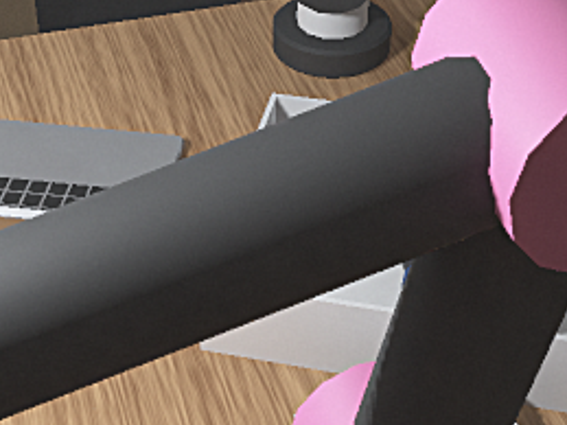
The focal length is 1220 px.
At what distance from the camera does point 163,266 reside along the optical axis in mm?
477

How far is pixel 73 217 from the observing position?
0.491m

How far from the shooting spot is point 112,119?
122.7 centimetres

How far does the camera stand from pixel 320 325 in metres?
0.940

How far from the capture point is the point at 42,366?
48.3 cm

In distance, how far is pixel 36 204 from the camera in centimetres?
110.3

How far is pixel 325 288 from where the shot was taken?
1.638 ft
